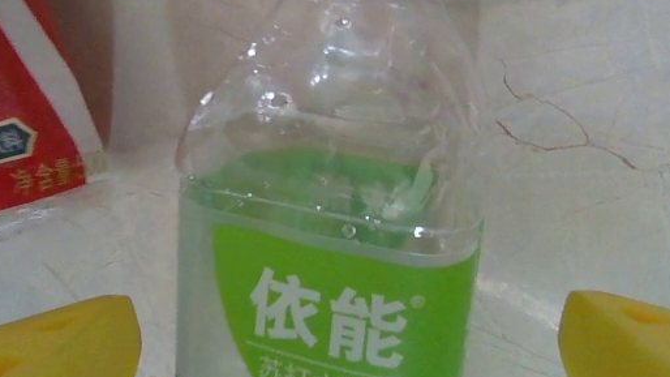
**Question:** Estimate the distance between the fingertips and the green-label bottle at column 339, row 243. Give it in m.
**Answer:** 0.022

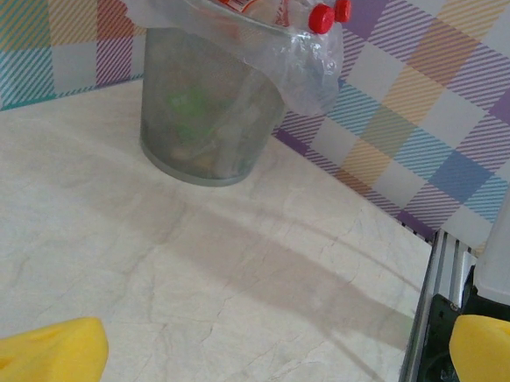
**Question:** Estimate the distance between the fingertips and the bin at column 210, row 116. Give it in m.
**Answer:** 0.436

